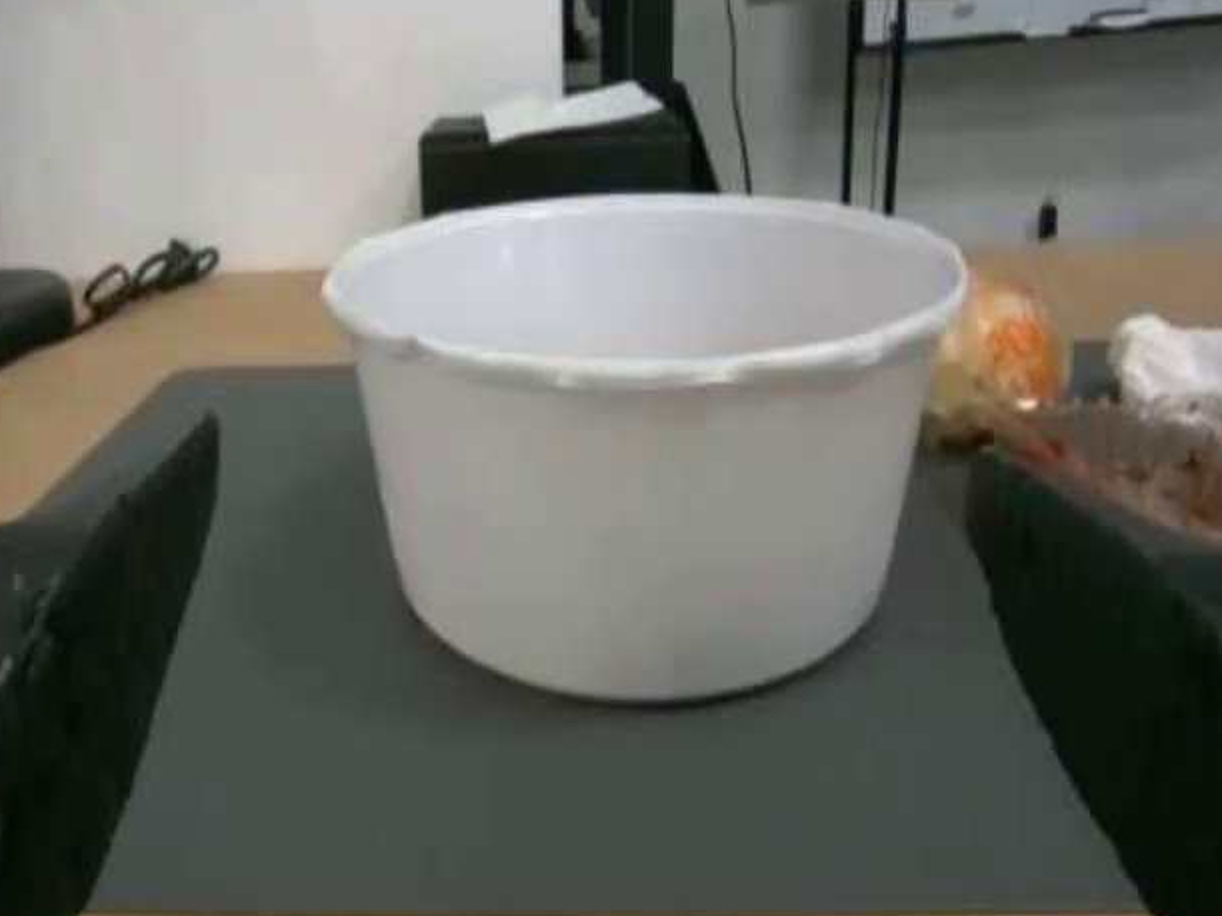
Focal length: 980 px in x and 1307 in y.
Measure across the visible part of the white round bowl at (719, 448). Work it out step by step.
Actual size ~ 17.3 cm
Opposite edges: (373, 448), (913, 448)
Size in the image = 913 - 373 = 540 px
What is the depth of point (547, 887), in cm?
25.9
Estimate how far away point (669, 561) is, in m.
0.282
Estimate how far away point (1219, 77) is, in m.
2.824
